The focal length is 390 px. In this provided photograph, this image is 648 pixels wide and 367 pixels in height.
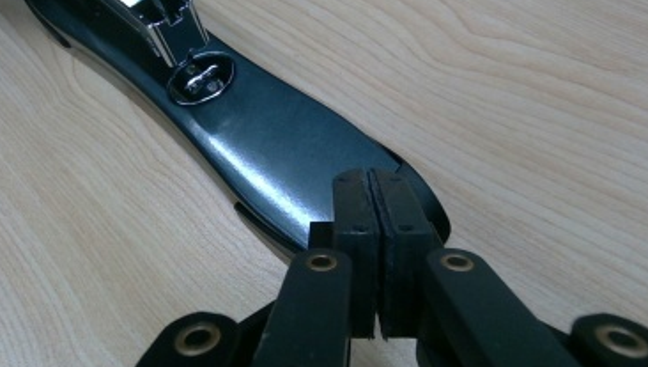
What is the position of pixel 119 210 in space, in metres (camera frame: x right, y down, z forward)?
(-0.076, 0.010, 0.145)

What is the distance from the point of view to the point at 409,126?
153mm

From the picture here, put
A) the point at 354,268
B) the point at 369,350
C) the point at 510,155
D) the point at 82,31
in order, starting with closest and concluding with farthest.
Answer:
the point at 354,268, the point at 369,350, the point at 510,155, the point at 82,31

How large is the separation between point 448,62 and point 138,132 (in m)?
0.14

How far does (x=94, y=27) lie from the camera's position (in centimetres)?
17.0

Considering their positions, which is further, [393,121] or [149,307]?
[393,121]

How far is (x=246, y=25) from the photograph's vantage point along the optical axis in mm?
188

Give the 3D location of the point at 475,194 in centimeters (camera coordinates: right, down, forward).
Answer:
(5.5, 0.4, 13.7)

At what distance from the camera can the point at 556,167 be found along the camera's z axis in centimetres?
14.0

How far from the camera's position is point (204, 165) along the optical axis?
5.97 inches

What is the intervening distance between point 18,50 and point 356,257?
0.699 ft

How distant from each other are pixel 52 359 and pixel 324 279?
0.366 feet

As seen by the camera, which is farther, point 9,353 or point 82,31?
point 82,31

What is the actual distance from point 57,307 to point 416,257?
12.5 centimetres

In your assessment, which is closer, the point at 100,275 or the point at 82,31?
the point at 100,275

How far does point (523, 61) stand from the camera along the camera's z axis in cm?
16.4

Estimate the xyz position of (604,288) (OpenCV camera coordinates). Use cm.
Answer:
(8.9, 3.3, 11.9)

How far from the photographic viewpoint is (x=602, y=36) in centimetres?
16.7

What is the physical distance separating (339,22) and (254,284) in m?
0.13

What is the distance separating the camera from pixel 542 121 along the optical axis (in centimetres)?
14.9

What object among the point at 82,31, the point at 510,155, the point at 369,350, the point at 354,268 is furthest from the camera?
the point at 82,31

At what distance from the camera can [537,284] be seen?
12.1 centimetres

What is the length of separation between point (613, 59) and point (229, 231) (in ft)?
0.57
